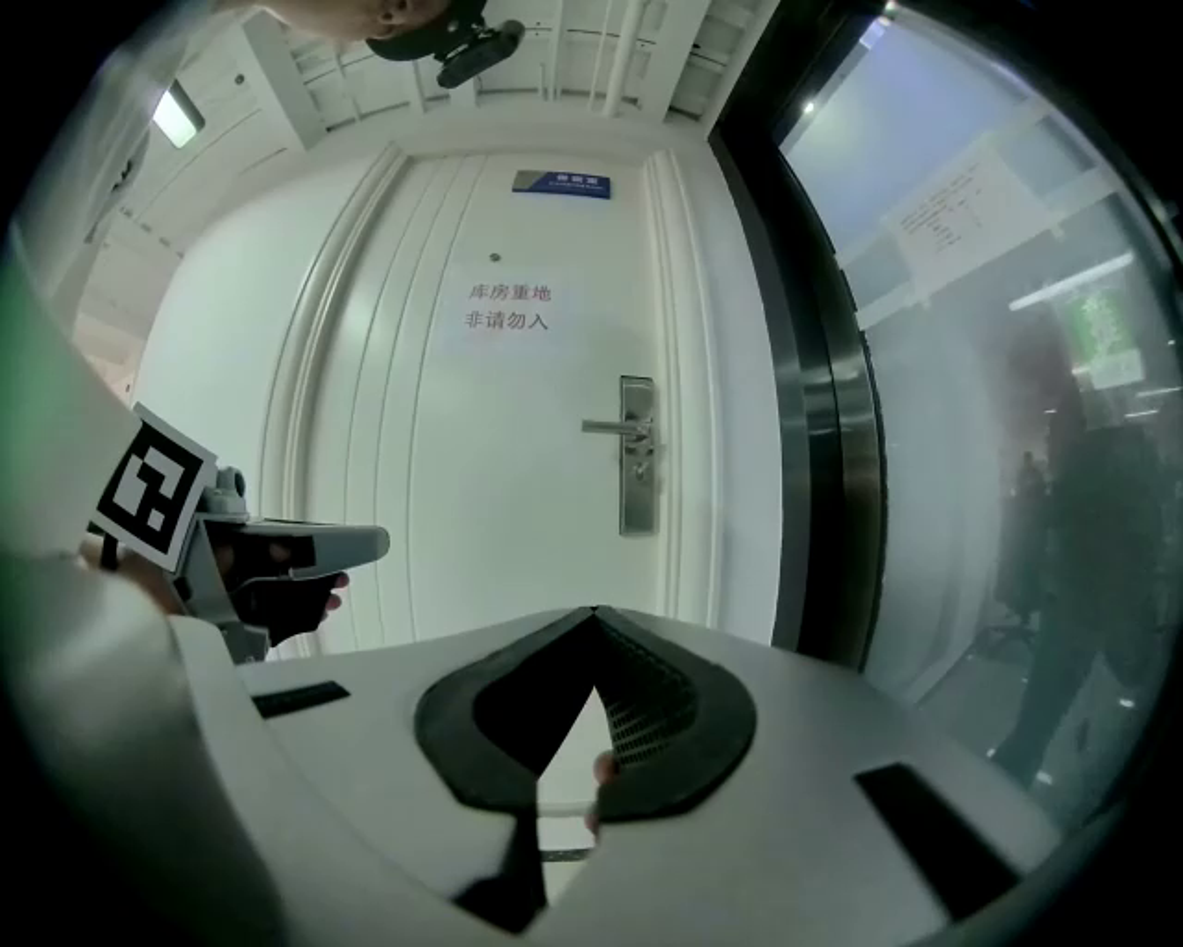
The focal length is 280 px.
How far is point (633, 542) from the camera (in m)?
0.550
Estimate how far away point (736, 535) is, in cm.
54.5
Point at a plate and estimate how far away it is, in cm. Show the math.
Position in the image: (636, 479)
Edge pixels: (620, 378), (620, 531)
Apparent size = 531 − 378 = 153 px
True size ≈ 31.8 cm
Depth = focal length × true size ÷ apparent size = 280 × 31.8 ÷ 153 = 58.2 cm
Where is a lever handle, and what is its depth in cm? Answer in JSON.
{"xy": [607, 428], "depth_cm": 49.4}
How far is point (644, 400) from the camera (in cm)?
56.9
